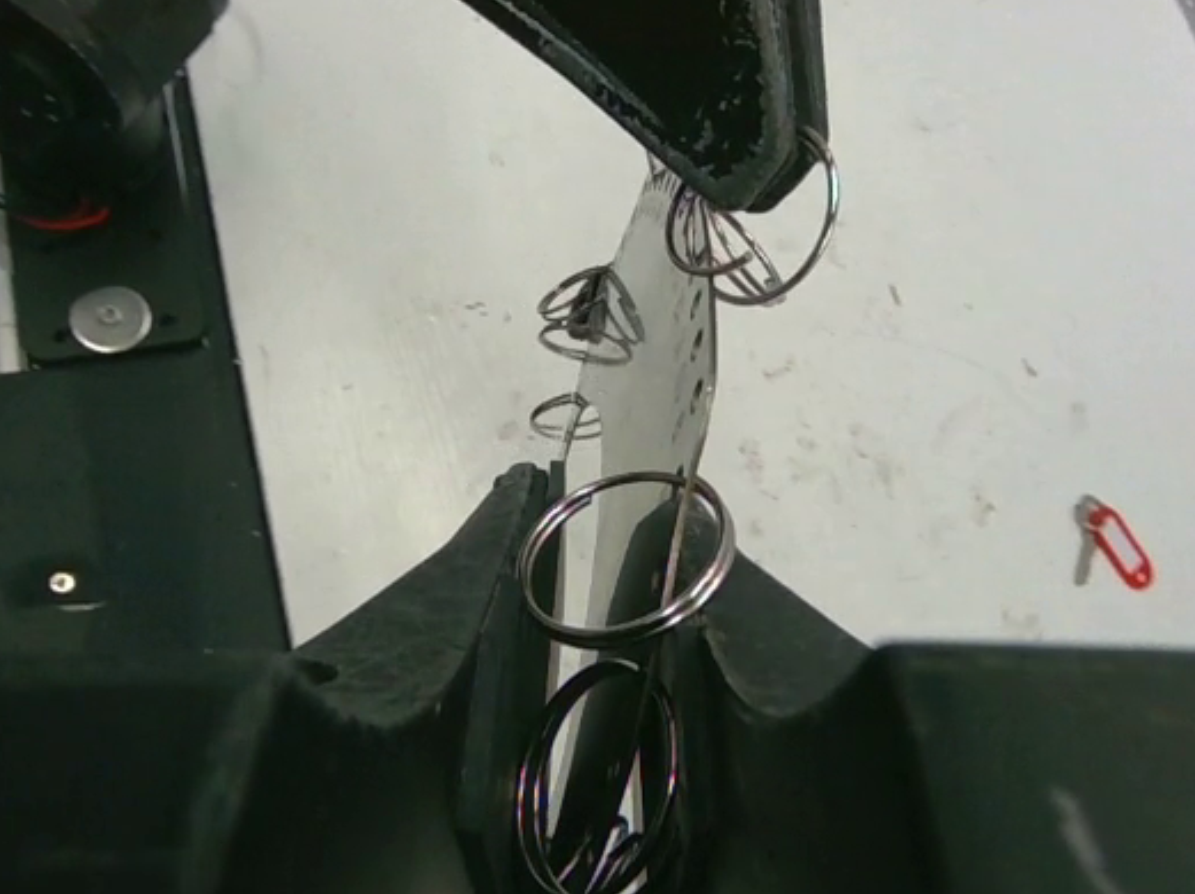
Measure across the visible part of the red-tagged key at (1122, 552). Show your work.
Real size ≈ 5.9 cm
Opposite edges: (1083, 497), (1147, 587)
Apparent size = √((1147 - 1083)² + (587 - 497)²) = 110 px
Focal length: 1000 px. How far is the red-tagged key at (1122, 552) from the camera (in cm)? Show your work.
Depth = focal length × real size / apparent size = 1000 × 5.9 / 110 = 53.6 cm
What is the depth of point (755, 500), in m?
0.486
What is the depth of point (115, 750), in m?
0.031
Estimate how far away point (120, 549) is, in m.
0.384
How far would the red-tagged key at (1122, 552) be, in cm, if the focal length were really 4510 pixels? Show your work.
Depth = focal length × real size / apparent size = 4510 × 5.9 / 110 = 241.9 cm
